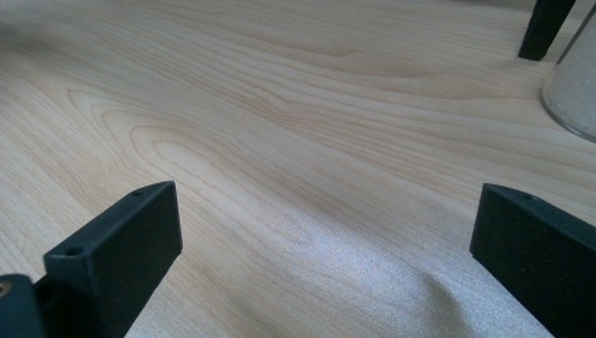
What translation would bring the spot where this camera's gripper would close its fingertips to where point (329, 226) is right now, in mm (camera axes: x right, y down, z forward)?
(11, 29, 76)

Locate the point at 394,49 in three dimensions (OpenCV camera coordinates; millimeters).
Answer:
(97, -119, 305)

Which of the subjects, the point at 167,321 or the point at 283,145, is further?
the point at 283,145

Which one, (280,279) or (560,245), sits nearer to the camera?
(560,245)

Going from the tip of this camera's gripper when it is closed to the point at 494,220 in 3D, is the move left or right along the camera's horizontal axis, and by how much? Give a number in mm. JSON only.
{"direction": "right", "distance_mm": 49}

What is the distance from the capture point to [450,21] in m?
0.330

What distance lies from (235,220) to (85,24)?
1.335ft

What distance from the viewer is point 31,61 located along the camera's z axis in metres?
0.363

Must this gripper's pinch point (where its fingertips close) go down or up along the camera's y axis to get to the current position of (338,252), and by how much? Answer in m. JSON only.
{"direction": "down", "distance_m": 0.042}

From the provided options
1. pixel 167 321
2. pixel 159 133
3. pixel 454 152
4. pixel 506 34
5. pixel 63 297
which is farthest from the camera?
pixel 506 34

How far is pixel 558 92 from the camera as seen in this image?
0.215 m

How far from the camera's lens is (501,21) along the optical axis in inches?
12.58

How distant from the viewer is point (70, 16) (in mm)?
440

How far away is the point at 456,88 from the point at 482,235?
20.2 centimetres

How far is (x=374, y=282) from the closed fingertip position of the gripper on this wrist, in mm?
82

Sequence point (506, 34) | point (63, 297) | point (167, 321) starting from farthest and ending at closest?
1. point (506, 34)
2. point (167, 321)
3. point (63, 297)

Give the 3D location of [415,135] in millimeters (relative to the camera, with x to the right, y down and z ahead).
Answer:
(88, -25, 229)

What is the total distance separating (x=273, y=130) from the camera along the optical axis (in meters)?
0.248

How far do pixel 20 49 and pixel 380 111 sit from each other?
452 millimetres

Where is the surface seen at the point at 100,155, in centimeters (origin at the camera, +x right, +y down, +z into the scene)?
(-16.1, -1.1, 24.9)

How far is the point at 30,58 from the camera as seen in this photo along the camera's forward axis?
1.208ft

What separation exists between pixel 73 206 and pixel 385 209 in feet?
0.714

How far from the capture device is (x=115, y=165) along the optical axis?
0.240 m

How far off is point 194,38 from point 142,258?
1.133 feet

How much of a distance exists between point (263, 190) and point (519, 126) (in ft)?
0.636

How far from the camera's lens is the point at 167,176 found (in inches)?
8.94

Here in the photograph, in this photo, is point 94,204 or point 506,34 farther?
point 506,34
